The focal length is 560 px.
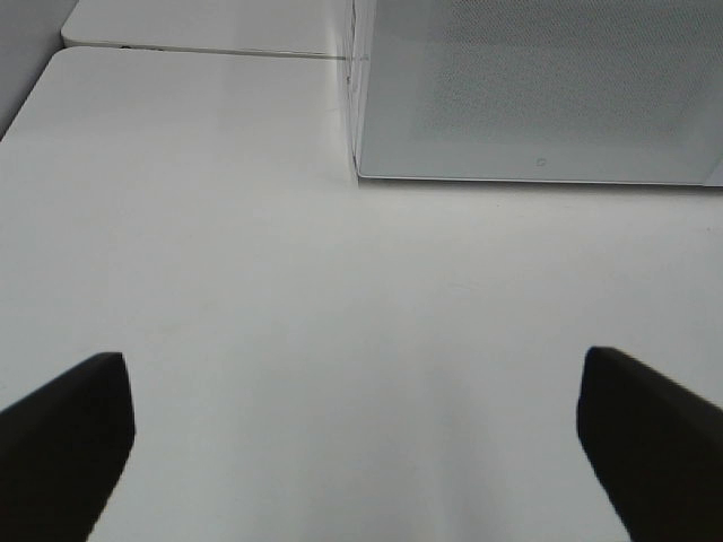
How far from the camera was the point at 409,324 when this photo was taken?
0.425m

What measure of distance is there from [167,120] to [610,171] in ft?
1.445

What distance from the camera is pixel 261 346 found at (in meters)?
0.407

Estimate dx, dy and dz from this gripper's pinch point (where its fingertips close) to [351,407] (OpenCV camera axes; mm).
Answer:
(-5, 77, 257)

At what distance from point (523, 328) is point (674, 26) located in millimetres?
248

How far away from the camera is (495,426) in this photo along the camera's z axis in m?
0.373

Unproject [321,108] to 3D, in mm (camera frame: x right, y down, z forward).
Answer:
(-42, -151, 613)

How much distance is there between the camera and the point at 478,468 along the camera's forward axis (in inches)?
13.95

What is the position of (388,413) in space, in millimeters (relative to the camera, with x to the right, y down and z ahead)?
(19, 113, 376)

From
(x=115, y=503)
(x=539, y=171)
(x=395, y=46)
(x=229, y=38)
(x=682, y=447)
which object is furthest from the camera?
(x=229, y=38)

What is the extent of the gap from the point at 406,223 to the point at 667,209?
0.810 ft

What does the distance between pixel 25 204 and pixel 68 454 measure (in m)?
0.470

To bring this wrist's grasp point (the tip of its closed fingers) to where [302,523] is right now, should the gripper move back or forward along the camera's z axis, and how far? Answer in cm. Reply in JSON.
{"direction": "forward", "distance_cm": 20.6}

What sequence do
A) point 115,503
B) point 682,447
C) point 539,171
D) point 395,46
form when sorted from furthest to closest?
1. point 539,171
2. point 395,46
3. point 115,503
4. point 682,447

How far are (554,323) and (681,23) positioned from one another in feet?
0.785

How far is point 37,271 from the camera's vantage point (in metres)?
0.443

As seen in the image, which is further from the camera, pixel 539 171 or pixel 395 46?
pixel 539 171

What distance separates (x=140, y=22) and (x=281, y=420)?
58.5 centimetres

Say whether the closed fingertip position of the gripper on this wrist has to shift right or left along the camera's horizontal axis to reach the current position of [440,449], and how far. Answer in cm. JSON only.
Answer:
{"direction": "right", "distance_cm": 5.2}

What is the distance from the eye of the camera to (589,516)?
13.30 inches

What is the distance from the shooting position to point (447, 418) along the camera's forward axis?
37.6 centimetres

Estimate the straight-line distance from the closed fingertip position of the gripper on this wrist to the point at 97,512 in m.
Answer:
0.055

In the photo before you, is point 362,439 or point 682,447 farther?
point 362,439

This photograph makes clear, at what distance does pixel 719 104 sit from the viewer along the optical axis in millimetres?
464

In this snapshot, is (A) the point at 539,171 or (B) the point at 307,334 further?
(A) the point at 539,171

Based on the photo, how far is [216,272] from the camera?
45.1cm

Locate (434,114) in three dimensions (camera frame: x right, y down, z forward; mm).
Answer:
(62, -110, 464)
